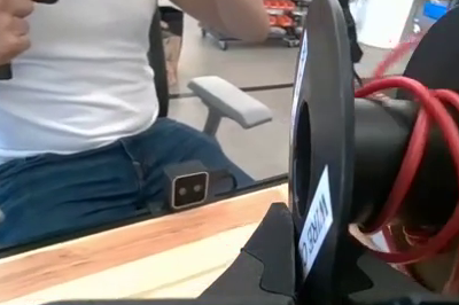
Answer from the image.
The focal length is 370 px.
### With y measured downward from the top of the image, whose center has the lower y number, the matt black plastic spool at x=399, y=147 or the white paper label at x=314, y=226?
The matt black plastic spool

### To slide the white paper label at x=314, y=226 away from the matt black plastic spool at x=399, y=147, which way do I push it, right or left, from the camera's view?
Left

### Nudge the white paper label at x=314, y=226 a little leftward in the picture: are the matt black plastic spool at x=399, y=147 and the white paper label at x=314, y=226 then further apart or closer together?
Further apart

